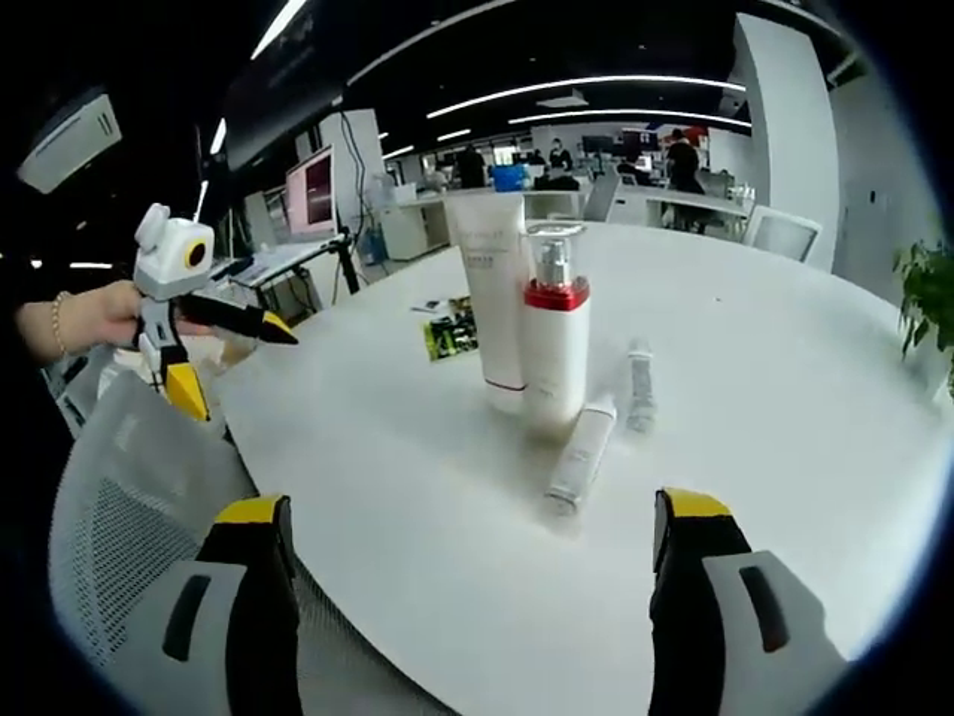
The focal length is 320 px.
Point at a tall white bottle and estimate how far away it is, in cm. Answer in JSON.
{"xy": [555, 327], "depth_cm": 19.6}
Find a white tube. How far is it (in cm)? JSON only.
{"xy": [485, 223], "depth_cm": 20.6}
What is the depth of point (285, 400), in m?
0.369
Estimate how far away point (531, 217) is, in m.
2.628
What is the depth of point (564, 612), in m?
0.136
